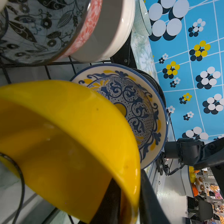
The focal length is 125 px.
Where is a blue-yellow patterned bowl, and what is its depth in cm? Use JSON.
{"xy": [133, 101], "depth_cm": 17.3}
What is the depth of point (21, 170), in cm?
11.1
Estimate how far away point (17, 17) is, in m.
0.122
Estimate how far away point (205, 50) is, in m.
0.631
